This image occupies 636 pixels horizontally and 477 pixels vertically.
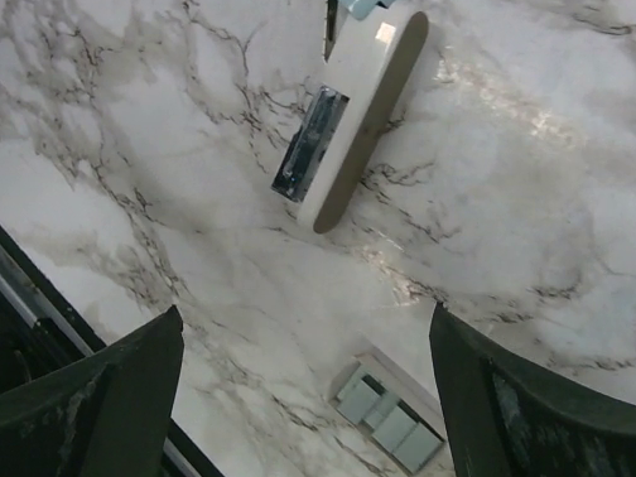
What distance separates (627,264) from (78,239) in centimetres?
31.7

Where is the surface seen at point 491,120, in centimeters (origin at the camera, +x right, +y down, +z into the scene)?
(7.3, -4.9, 20.8)

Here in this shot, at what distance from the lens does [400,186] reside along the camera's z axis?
8.97 inches

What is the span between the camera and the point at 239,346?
27.8cm

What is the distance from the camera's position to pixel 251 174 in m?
0.265

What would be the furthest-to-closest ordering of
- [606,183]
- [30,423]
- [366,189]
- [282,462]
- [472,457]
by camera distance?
[282,462] > [366,189] > [606,183] > [472,457] > [30,423]

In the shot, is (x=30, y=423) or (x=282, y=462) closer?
(x=30, y=423)

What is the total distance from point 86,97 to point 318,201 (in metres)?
0.195

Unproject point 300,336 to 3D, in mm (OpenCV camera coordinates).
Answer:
(-9, 51, 258)

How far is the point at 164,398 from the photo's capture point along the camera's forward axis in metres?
0.128

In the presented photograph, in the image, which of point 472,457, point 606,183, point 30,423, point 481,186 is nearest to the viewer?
point 30,423

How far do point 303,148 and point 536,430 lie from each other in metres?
0.171

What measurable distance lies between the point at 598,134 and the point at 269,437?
0.719ft

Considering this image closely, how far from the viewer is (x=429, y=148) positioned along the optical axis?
220mm

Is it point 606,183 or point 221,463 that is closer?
point 606,183

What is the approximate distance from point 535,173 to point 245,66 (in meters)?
0.154

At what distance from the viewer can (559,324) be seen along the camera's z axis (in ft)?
0.657

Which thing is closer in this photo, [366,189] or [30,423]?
[30,423]

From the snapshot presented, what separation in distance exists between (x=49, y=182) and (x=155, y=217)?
0.101 meters

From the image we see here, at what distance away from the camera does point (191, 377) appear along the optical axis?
0.973ft

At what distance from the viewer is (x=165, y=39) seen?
28.6 centimetres

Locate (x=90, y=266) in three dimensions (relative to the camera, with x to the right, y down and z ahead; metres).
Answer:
(-0.152, 0.019, 0.331)

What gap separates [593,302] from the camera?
0.194 meters
